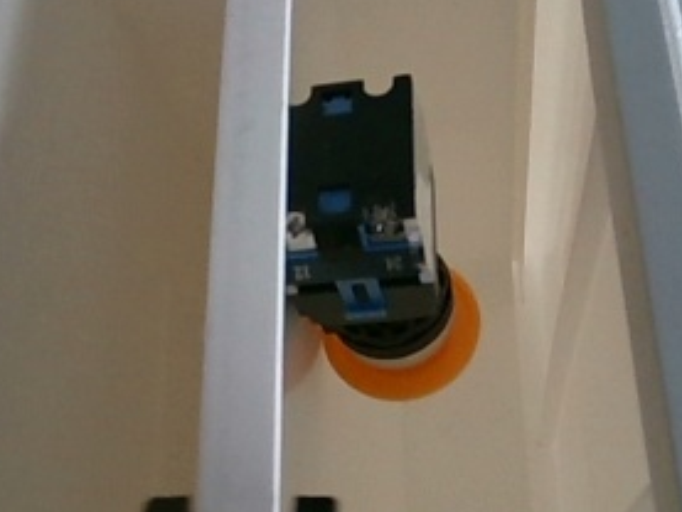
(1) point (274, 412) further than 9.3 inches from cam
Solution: No
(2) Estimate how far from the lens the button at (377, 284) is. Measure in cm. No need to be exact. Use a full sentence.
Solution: The estimated depth of the button at (377, 284) from the camera is 18 centimeters.
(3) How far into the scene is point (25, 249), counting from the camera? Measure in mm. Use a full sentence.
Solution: The depth of point (25, 249) is 198 millimeters.
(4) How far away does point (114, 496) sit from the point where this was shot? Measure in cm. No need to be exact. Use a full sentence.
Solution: Relative to the camera, point (114, 496) sits at a depth of 22 centimeters.
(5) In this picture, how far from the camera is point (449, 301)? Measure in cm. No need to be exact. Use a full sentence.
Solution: Looking through the camera, point (449, 301) is about 22 centimeters away.
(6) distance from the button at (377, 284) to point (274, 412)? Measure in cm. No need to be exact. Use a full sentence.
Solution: The 3D distance between the button at (377, 284) and point (274, 412) comes to 4 centimeters.
